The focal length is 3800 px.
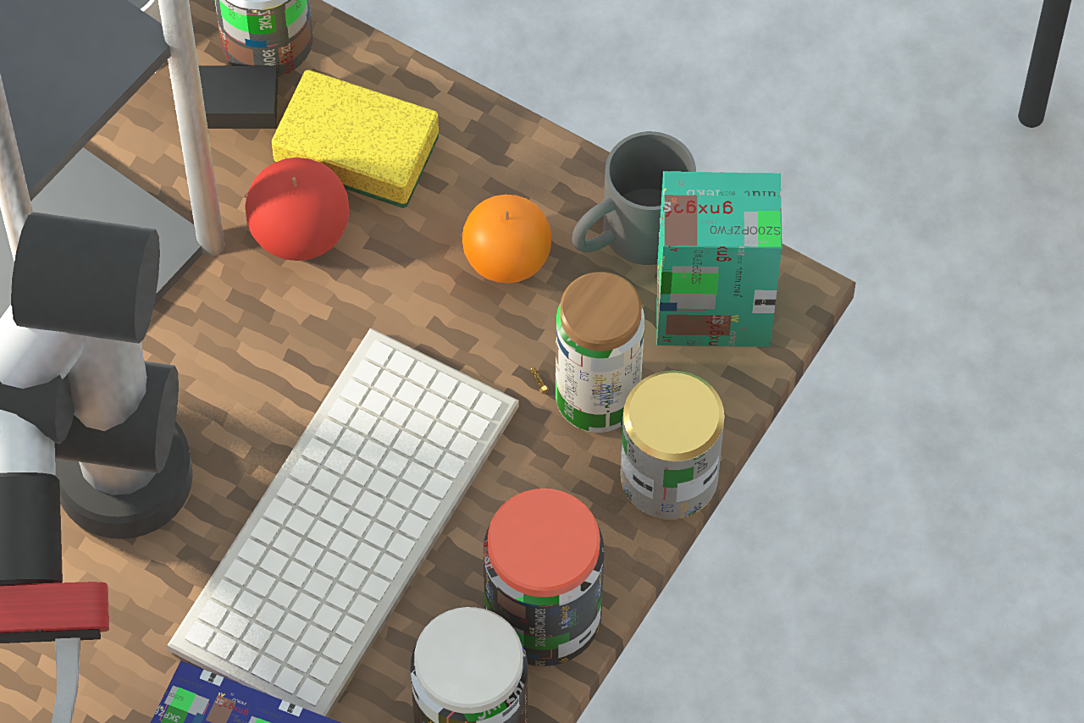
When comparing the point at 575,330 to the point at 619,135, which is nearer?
the point at 575,330

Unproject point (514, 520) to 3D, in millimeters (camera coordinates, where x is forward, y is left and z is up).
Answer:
(2707, 20, -113)

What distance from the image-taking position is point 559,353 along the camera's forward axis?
2.814 m

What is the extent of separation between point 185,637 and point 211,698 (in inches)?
3.69

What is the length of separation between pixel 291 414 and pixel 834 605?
1.077 m

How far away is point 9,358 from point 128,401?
0.108m

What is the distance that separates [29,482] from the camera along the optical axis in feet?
8.715

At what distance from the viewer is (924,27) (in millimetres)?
4152

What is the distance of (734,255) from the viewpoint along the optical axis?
279.6 cm

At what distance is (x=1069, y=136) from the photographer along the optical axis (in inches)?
160.99

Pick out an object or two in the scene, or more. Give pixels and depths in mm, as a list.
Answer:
- box [240, 96]: 2999 mm

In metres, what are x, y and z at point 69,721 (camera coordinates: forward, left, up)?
(2.654, 0.330, -0.252)

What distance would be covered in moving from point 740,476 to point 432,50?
606 millimetres

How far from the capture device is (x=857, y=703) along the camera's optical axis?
3.789 metres

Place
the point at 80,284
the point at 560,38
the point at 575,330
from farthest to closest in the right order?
the point at 560,38, the point at 575,330, the point at 80,284

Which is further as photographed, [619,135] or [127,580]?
[619,135]

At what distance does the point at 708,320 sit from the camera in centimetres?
288.8

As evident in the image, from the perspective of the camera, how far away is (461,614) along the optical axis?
2700 mm
